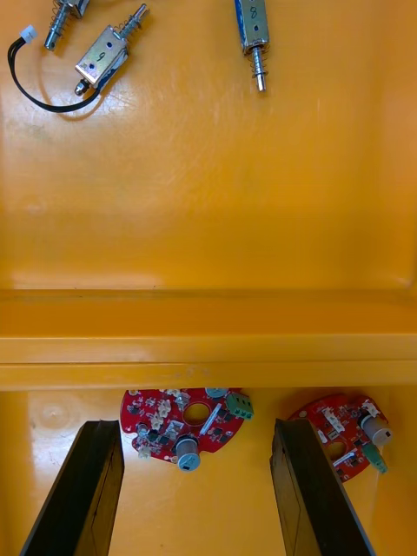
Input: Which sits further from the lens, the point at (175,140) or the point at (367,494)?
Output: the point at (367,494)
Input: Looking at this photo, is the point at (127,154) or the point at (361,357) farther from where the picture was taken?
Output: the point at (127,154)
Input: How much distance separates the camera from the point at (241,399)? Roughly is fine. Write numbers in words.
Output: twenty-four centimetres
